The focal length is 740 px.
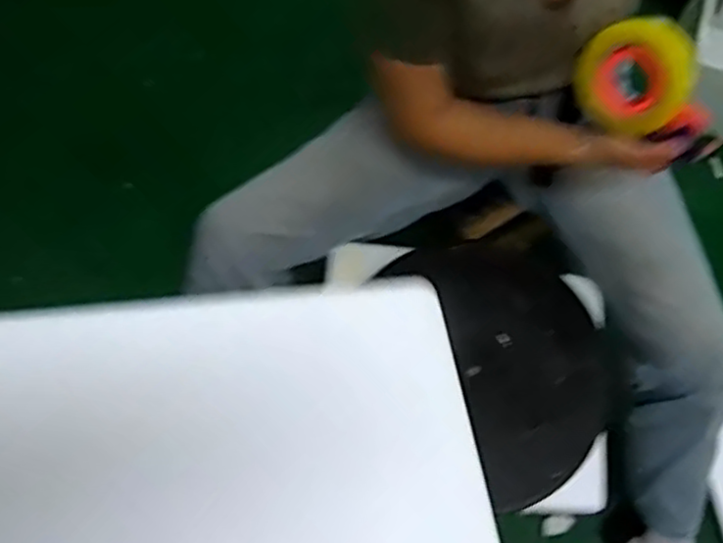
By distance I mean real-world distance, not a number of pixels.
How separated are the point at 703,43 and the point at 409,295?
1132 millimetres

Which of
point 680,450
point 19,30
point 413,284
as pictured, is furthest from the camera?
point 19,30

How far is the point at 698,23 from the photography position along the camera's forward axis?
1.320m

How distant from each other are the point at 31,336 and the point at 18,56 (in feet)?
4.822

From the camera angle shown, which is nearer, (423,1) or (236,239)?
(423,1)

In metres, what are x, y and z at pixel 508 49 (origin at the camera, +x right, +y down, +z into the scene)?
(0.173, -0.258, 0.852)

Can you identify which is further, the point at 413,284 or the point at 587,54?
the point at 587,54

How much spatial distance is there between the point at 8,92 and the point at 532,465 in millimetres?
1367

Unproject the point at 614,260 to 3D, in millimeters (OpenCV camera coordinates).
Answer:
(366, -17, 1026)

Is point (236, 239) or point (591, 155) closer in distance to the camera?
point (591, 155)

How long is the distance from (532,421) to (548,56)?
47.9 cm

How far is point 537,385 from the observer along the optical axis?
1004 millimetres

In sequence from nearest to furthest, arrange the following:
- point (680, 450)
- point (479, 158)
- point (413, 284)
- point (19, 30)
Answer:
point (413, 284) → point (479, 158) → point (680, 450) → point (19, 30)

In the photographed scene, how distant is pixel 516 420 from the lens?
3.246 ft

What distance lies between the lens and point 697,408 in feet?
3.190

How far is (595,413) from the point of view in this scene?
3.234 ft

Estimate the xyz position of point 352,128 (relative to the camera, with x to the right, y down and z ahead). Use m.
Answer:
(-0.009, -0.199, 1.050)

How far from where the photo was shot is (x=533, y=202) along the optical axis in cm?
110.9

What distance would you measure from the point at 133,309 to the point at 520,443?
681 mm

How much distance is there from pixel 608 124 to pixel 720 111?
1.902 feet

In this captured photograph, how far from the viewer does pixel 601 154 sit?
83.3 cm

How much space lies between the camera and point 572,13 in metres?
0.851

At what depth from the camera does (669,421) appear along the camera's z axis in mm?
1002
